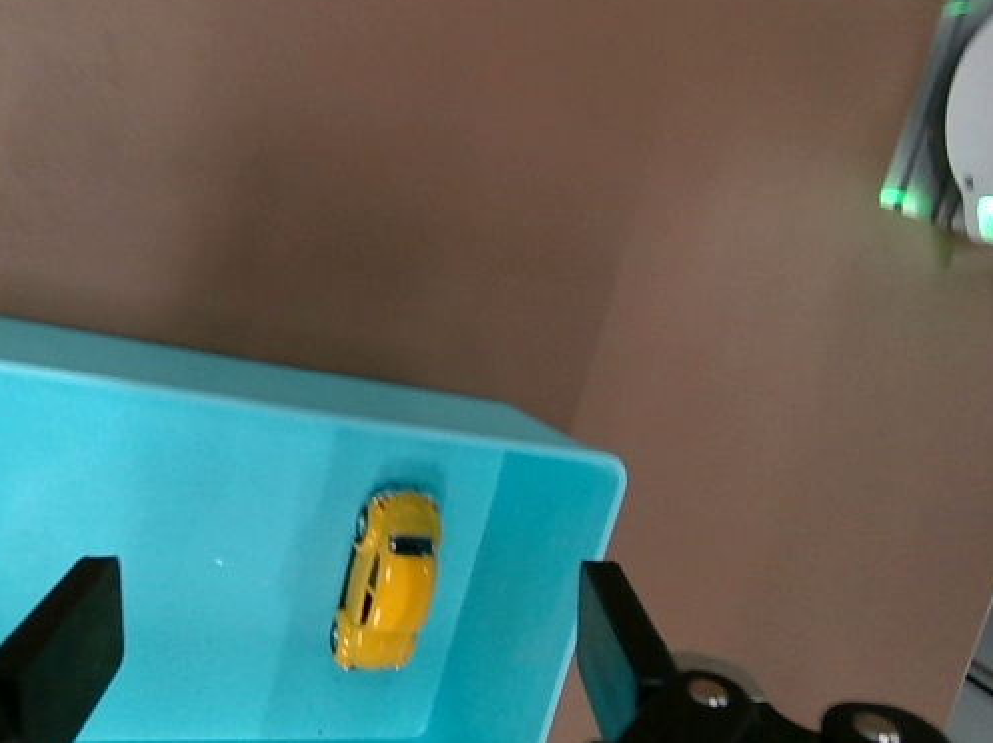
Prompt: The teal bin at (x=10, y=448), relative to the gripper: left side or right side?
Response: Left

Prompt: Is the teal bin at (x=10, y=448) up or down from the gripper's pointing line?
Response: Down

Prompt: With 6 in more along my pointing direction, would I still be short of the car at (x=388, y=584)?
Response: Yep

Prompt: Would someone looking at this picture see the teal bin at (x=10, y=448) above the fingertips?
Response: Yep

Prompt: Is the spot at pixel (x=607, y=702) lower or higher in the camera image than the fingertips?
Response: Lower

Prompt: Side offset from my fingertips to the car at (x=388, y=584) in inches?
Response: 0.1 in right

